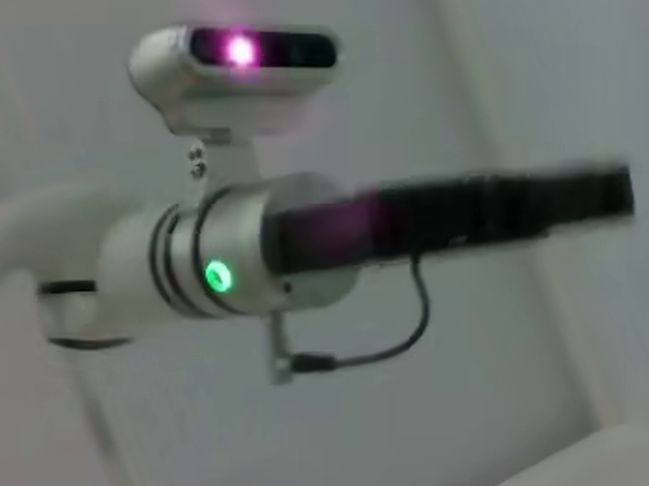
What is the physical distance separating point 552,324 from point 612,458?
12.0 centimetres

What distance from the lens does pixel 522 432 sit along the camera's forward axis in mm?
885

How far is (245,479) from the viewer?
81.6cm

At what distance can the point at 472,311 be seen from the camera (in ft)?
2.866

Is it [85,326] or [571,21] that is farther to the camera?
[571,21]

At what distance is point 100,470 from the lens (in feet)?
2.580

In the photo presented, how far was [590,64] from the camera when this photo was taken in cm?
80.1

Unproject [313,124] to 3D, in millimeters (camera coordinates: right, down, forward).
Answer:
(-8, -88, 840)

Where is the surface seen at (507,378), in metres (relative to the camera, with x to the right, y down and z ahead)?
(0.143, 0.106, 0.882)

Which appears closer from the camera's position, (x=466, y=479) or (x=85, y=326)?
(x=85, y=326)

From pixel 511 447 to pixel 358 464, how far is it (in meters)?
0.127

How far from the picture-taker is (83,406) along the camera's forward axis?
30.38 inches

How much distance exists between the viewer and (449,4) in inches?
34.13

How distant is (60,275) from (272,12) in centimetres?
36.9

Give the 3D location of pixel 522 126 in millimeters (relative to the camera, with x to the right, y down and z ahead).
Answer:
(156, -92, 887)

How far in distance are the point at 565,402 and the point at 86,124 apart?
1.400ft

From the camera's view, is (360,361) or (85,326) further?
(360,361)

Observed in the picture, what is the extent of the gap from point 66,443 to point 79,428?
0.042ft

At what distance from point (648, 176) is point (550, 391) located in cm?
19.9

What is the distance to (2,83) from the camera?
78.9 centimetres

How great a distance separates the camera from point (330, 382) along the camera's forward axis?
836 mm
